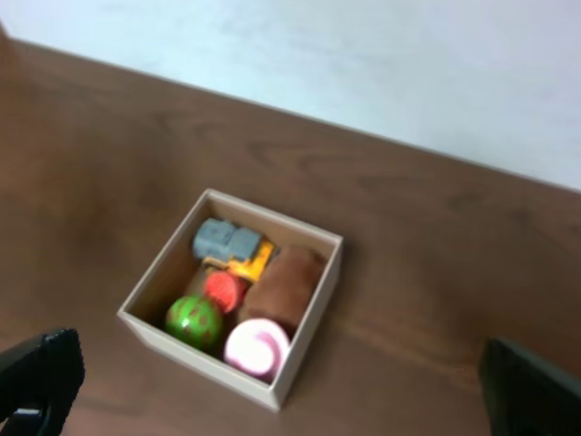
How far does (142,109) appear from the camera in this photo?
0.795 meters

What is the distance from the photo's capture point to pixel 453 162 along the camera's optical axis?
687 millimetres

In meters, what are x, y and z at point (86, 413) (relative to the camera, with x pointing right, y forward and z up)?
(-0.240, 0.491, -0.230)

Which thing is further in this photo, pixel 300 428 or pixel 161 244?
pixel 161 244

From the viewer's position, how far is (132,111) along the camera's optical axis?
791 mm

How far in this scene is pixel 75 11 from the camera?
80.0cm

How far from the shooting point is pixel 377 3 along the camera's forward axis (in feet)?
1.797

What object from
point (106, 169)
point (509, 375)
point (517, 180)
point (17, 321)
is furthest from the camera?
point (106, 169)

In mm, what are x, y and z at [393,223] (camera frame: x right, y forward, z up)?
(150, 626, -8)

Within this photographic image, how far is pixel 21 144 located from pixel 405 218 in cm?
68.8

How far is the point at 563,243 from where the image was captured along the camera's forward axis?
0.597m

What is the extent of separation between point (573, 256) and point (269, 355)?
443 millimetres

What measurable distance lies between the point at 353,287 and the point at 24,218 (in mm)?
522

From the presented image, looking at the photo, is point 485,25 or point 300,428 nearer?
point 300,428

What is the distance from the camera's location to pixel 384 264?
23.17 inches

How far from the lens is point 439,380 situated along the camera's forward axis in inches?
19.69

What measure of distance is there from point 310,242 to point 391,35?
1.005 ft

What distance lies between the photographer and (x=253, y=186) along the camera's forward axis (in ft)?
2.221

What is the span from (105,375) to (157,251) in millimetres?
179

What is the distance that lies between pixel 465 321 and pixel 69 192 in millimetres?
625

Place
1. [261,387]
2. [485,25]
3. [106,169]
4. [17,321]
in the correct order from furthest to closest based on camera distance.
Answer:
1. [106,169]
2. [17,321]
3. [485,25]
4. [261,387]

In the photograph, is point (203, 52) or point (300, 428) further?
point (203, 52)

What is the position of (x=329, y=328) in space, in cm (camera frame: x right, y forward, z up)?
(4.9, 54.1, -13.9)
